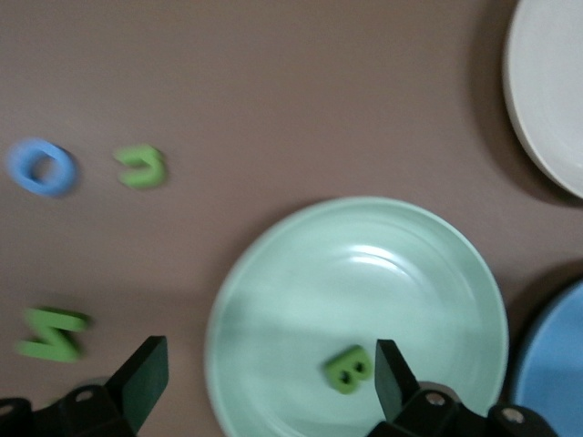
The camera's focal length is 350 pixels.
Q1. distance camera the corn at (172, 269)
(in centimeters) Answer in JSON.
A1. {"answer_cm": null}

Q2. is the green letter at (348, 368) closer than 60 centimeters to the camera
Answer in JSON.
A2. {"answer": true}

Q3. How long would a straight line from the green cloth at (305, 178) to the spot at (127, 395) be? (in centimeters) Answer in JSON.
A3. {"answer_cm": null}

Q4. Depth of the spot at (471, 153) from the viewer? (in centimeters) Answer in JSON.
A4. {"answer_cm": 25.6}

